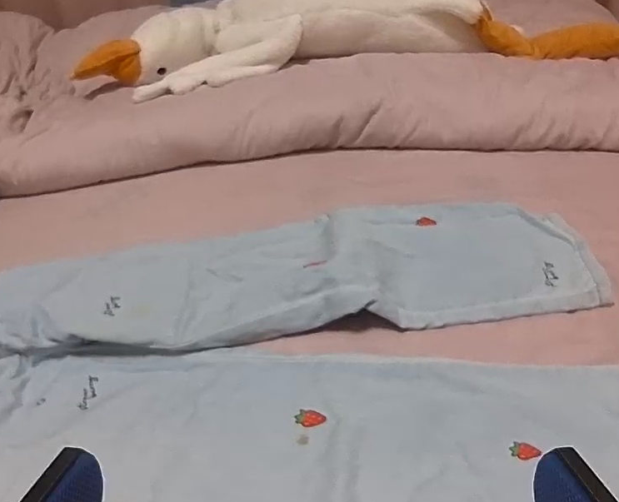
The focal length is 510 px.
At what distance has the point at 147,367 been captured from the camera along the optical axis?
38.8 centimetres

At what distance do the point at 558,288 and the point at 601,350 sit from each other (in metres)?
0.075

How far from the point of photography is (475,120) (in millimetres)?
604

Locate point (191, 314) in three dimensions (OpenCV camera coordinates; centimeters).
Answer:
(-10.0, 5.2, 42.4)

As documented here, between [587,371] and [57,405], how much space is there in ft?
1.344

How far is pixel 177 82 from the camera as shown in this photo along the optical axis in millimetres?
736

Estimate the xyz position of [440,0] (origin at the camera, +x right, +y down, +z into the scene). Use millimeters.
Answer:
(196, -389, 706)

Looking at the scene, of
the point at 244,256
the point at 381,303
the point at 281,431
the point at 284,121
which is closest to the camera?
the point at 281,431

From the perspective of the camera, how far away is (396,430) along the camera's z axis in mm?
318

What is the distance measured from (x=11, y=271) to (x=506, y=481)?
20.78 inches

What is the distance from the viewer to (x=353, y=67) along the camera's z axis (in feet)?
2.307

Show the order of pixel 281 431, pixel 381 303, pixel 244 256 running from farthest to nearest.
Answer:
pixel 244 256 → pixel 381 303 → pixel 281 431

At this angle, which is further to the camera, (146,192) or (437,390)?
(146,192)

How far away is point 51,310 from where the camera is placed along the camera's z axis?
425 millimetres

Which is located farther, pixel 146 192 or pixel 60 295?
pixel 146 192

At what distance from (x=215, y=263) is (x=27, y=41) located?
3.563 feet

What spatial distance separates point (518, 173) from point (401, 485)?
1.334 feet

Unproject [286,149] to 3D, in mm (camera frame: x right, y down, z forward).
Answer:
(-30, -130, 648)

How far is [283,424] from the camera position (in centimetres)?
33.3

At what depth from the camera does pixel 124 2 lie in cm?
129.0

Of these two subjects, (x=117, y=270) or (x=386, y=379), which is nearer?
(x=386, y=379)

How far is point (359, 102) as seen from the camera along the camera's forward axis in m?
0.626

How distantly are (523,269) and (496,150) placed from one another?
0.235 m
